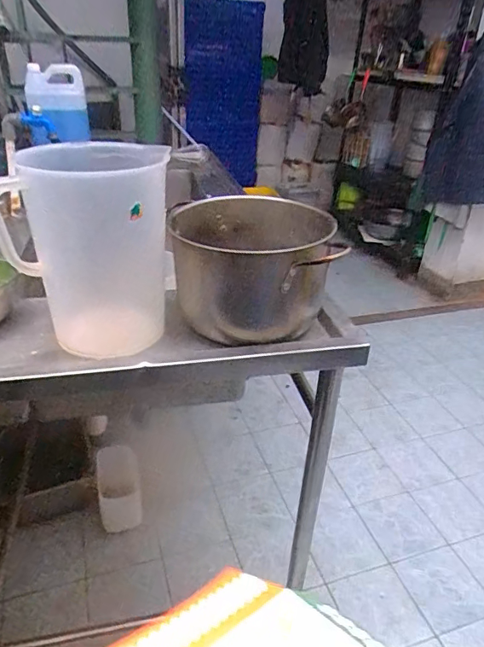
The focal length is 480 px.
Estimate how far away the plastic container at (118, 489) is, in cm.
141.7
